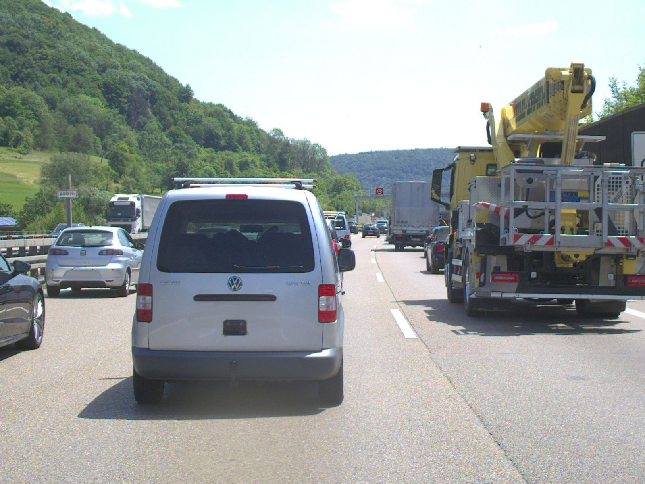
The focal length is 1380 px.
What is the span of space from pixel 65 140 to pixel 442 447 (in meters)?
33.9

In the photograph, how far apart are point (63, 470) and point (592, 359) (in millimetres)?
8307

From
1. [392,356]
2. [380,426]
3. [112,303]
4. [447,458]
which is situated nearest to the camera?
[447,458]

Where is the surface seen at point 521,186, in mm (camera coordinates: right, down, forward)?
(3063, -845, 21284)

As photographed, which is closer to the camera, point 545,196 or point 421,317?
point 545,196

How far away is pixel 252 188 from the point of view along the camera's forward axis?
1233cm

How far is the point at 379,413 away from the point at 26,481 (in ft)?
11.8

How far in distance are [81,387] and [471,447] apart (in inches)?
183

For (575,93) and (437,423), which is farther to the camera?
(575,93)

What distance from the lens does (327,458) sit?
9.08 meters

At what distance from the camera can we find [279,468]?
8.66 metres

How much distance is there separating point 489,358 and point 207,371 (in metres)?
5.71

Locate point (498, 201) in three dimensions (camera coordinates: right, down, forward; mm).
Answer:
(2734, -628, 21403)

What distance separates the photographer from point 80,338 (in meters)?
18.0

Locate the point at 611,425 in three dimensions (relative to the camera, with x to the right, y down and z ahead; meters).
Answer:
(2.19, 1.38, 10.46)

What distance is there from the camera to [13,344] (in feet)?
47.9

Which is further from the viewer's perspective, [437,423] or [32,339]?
[32,339]

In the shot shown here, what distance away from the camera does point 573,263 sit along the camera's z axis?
782 inches

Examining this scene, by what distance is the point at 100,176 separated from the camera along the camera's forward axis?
4170 cm

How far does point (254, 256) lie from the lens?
35.4ft

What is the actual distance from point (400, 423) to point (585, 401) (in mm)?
2169

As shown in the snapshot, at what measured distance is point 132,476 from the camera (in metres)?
8.31

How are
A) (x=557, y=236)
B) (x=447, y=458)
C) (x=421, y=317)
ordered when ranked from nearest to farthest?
1. (x=447, y=458)
2. (x=557, y=236)
3. (x=421, y=317)
